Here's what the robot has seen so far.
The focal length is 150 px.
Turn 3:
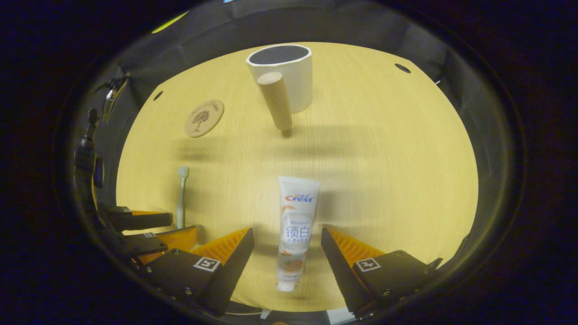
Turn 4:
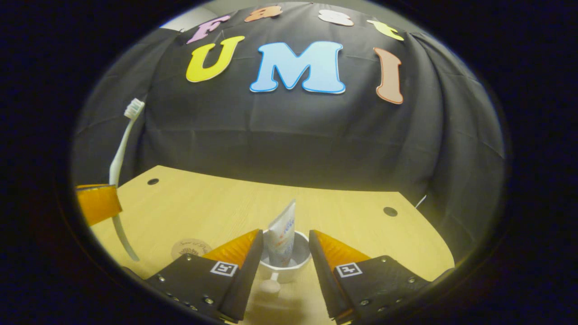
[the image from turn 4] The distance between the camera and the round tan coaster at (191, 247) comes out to 7.2 inches.
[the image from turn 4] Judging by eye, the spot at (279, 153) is 20.7 inches from the camera.
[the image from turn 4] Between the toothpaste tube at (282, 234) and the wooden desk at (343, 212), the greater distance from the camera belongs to the wooden desk.
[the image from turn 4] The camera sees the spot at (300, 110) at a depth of 18.5 inches.
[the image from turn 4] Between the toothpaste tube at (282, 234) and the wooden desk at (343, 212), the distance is 10.9 inches.
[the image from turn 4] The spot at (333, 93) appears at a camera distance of 17.2 inches.
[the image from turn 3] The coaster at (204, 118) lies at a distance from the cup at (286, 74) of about 7.1 inches.
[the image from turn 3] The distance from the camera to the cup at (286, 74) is 4.8 inches.
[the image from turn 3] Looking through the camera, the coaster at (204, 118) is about 8.6 inches away.
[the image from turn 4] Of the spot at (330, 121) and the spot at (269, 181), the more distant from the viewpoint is the spot at (269, 181).
